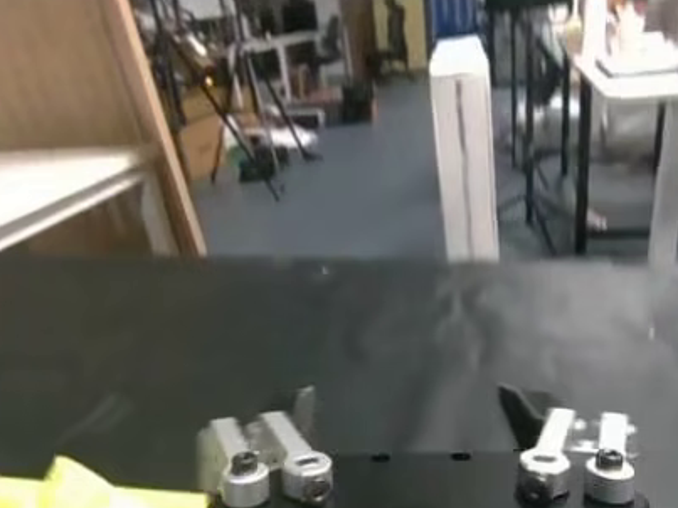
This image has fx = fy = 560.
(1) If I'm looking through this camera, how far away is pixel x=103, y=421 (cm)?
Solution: 38.2 cm
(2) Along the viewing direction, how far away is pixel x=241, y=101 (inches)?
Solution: 187.8 in
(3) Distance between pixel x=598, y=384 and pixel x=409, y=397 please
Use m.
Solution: 0.119 m
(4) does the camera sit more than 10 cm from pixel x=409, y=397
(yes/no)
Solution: yes
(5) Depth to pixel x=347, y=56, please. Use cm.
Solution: 651.5 cm
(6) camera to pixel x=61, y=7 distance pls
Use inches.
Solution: 57.3 in
